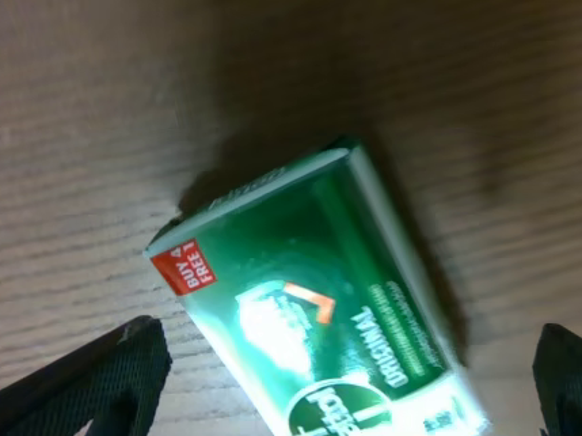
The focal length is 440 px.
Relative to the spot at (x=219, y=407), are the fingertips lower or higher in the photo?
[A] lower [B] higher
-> B
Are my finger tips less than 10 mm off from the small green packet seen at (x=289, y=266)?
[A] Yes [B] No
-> B
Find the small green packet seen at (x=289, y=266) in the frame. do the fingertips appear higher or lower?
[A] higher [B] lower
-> B
